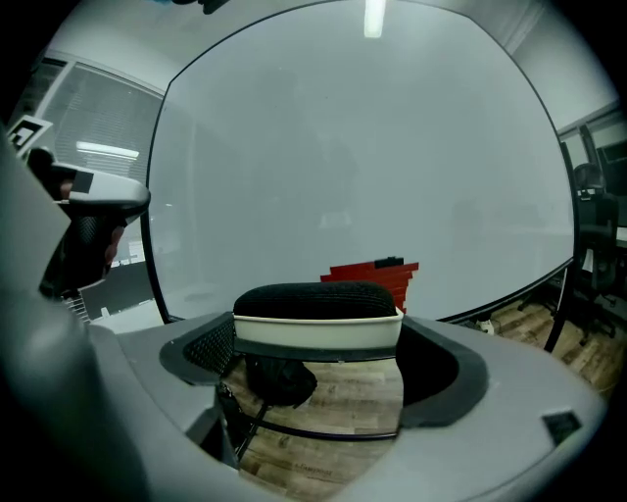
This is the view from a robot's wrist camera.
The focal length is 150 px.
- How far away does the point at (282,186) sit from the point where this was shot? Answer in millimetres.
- 181 mm
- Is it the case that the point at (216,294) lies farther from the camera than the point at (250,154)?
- Yep
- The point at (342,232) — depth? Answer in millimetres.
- 171 mm
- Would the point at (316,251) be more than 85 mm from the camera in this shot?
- Yep
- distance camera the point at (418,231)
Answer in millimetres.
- 151 mm
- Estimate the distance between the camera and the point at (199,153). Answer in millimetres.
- 209 mm
